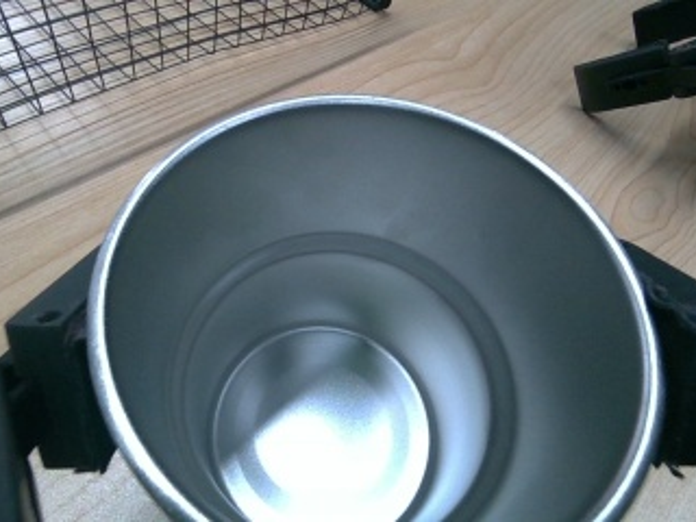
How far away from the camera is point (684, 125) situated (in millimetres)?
249

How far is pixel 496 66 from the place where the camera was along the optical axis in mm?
258

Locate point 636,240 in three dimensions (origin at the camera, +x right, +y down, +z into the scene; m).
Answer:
(0.118, -0.008, 0.197)

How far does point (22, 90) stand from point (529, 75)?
246mm

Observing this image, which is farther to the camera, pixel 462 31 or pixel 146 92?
pixel 462 31

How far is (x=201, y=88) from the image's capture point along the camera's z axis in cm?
21.2

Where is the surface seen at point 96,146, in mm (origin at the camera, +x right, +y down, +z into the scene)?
(-100, -45, 184)

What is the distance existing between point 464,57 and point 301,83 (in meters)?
0.10

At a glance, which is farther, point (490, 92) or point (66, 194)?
point (490, 92)

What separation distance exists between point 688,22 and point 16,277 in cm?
33.9

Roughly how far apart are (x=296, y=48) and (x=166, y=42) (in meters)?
0.06

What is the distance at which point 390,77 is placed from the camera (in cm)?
23.8

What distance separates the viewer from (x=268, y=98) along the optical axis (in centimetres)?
21.5

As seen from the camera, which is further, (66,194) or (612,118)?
(612,118)

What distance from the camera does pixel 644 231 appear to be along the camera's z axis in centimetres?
20.1

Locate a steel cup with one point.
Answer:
[366,316]

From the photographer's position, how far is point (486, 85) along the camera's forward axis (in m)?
0.25

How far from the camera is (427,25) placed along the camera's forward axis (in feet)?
0.89
